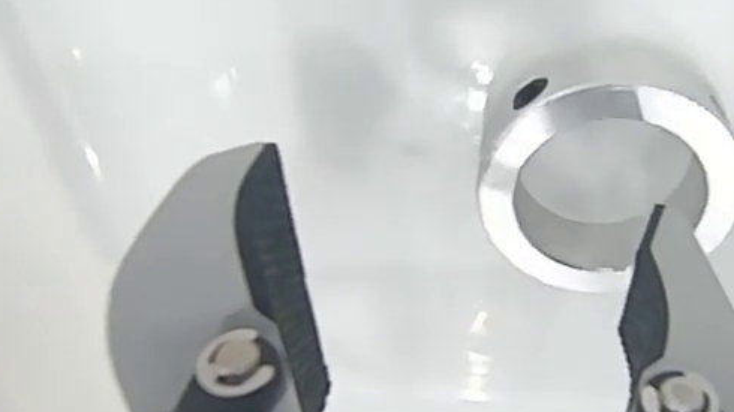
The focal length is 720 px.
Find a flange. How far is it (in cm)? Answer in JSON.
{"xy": [598, 134], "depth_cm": 14.2}
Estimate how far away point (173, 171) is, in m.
0.16
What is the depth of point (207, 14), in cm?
13.4
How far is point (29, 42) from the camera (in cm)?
14.1
